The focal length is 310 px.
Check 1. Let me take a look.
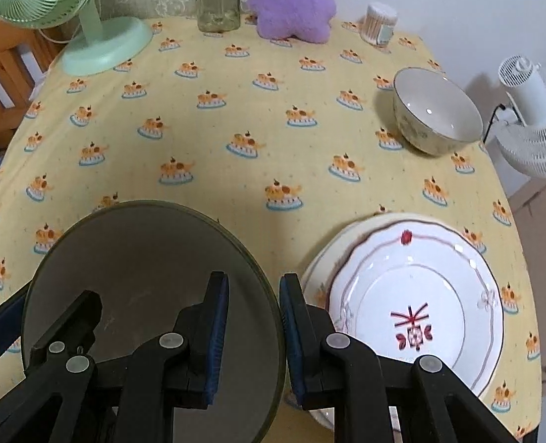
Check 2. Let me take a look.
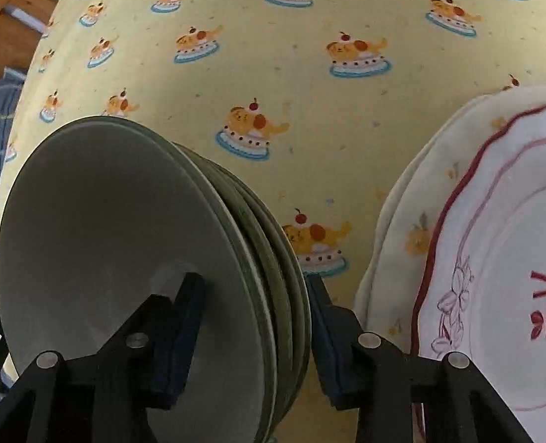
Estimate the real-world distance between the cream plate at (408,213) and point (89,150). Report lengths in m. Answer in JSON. {"estimate_m": 0.113}
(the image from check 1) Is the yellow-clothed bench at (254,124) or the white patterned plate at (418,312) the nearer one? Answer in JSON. {"estimate": "white patterned plate"}
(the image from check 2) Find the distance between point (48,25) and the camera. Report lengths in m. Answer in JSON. {"estimate_m": 0.266}
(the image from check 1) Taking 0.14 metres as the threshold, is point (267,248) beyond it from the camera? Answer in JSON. {"estimate": true}
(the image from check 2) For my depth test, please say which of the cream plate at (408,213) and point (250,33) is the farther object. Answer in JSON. {"estimate": "point (250,33)"}
